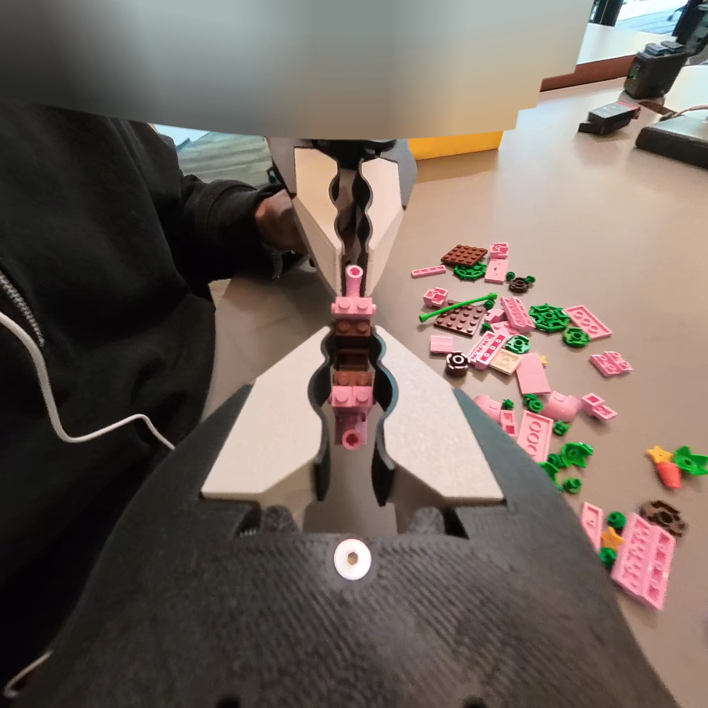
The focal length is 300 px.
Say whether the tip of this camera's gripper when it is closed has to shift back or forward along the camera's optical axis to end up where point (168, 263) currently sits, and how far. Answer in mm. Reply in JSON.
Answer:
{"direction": "forward", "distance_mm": 118}

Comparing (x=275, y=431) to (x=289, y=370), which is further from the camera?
(x=289, y=370)

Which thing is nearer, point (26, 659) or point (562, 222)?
point (26, 659)

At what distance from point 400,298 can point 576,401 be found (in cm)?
15.4

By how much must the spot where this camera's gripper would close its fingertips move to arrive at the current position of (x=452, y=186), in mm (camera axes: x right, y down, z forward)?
(132, -210, 245)

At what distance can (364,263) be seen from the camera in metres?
0.155

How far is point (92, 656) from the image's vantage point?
0.041m

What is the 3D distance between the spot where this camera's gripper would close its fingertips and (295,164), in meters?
0.104

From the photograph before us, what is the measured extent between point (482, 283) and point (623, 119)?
0.388m

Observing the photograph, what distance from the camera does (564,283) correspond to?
0.831 ft

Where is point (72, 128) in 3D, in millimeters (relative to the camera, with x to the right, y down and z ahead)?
(-187, -150, 198)

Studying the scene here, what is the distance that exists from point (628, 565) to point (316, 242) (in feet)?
0.678

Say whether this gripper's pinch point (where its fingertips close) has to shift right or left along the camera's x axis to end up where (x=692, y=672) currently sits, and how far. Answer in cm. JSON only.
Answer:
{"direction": "right", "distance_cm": 12.9}

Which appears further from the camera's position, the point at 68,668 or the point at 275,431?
the point at 275,431

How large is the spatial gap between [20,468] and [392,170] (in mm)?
243

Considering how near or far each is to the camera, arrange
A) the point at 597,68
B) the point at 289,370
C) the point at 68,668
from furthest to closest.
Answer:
1. the point at 597,68
2. the point at 289,370
3. the point at 68,668

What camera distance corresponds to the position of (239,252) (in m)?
0.324

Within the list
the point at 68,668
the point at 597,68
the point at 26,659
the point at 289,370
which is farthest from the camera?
the point at 597,68

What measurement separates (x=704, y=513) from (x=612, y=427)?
4.9cm

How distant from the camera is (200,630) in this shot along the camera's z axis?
0.042 m

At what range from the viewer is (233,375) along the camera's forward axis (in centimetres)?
24.5

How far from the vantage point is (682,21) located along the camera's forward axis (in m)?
1.942

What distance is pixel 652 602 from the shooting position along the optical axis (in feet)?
0.396

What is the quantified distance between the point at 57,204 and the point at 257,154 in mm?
3446

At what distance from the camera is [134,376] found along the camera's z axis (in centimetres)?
19.4

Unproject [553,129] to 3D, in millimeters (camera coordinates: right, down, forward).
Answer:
(313, -353, 466)

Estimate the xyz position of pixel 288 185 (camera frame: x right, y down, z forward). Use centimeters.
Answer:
(-3.6, -9.4, 16.5)
